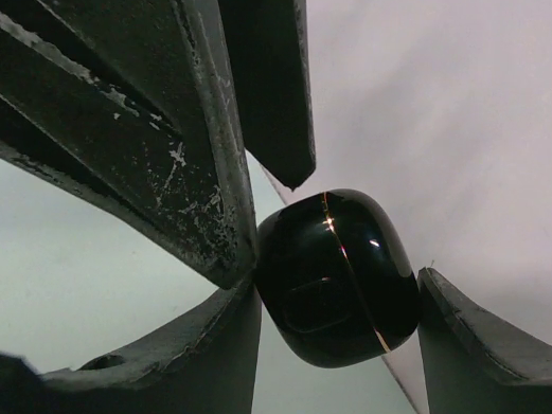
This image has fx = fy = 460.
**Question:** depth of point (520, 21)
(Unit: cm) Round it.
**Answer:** It's roughly 38 centimeters from the lens.

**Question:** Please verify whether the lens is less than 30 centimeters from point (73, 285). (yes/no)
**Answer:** no

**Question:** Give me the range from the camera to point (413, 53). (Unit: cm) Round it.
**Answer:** Estimated at 47 centimeters.

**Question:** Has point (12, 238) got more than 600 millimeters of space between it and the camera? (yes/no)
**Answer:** no

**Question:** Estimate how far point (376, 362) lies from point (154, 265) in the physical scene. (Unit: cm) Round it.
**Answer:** About 29 centimeters apart.

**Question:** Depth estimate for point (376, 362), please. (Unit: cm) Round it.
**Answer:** I'd say 55 centimeters.

